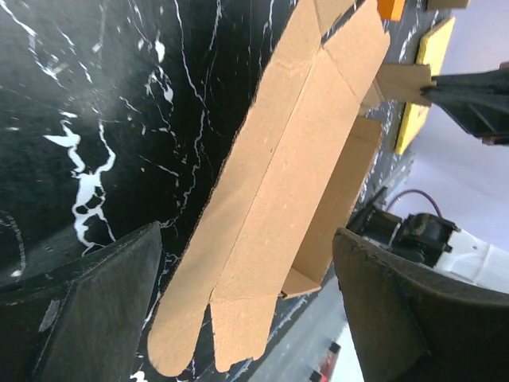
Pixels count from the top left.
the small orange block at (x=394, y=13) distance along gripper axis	24.1 cm
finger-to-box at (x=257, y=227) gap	4.9 cm
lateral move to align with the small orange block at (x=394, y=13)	14.0 cm to the right
